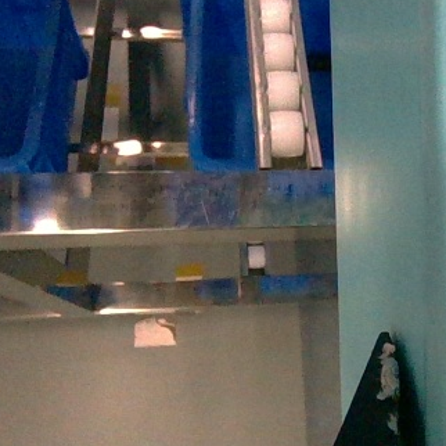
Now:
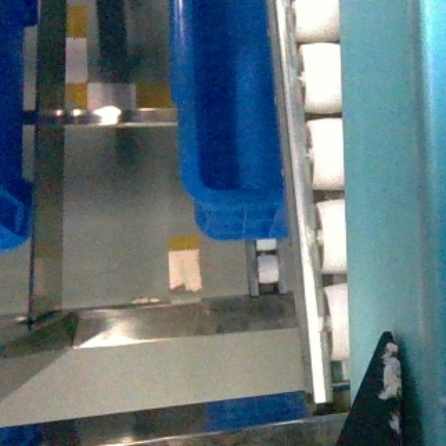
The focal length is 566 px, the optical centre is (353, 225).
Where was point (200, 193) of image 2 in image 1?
[203, 161]
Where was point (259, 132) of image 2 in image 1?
[249, 152]
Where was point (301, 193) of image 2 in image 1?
[253, 73]
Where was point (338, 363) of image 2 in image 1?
[272, 158]
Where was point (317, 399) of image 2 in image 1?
[257, 165]
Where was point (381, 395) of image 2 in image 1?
on the gripper
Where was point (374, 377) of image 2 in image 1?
on the gripper
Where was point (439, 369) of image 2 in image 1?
on the gripper
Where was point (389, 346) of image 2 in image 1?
on the gripper
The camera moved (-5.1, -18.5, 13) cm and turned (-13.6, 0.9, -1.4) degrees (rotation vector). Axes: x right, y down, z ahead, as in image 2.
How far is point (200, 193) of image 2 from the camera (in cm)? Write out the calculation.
In image 1: (203, 161)
Lens distortion: small
Corrected for the turn = (203, 161) rotated by (13.6, -0.9, 1.4) degrees = (188, 14)
Disparity in y = 14 − 193 = -179 px
Pixels from centre = 14 − 225 = -211 px
Depth = (focal length × move down − pixels from centre × move ahead) / disparity = (566 × (-18.5) − (-211) × 13) / (-179) = (-10471 − (-2743)) / (-179) = -7728 / (-179) = 43.2 cm
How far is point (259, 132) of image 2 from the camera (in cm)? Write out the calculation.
In image 1: (249, 152)
Lens distortion: small
Corrected for the turn = (249, 152) rotated by (13.6, -0.9, 1.4) degrees = (237, 5)
Disparity in y = 5 − 132 = -127 px
Pixels from centre = 5 − 225 = -220 px
Depth = (focal length × move down − pixels from centre × move ahead) / disparity = (566 × (-18.5) − (-220) × 13) / (-127) = (-10471 − (-2860)) / (-127) = -7611 / (-127) = 59.9 cm
